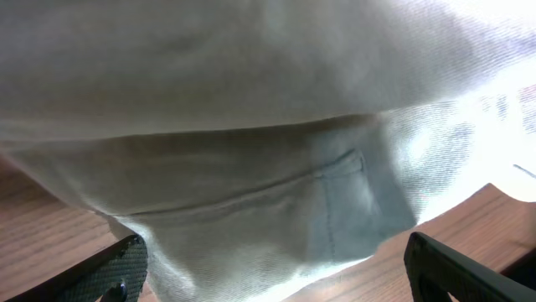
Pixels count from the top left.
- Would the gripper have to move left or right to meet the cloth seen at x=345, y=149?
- Right
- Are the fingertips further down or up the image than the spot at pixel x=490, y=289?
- Up
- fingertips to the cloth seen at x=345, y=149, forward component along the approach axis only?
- About 0.033 metres
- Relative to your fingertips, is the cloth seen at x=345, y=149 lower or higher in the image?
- Higher
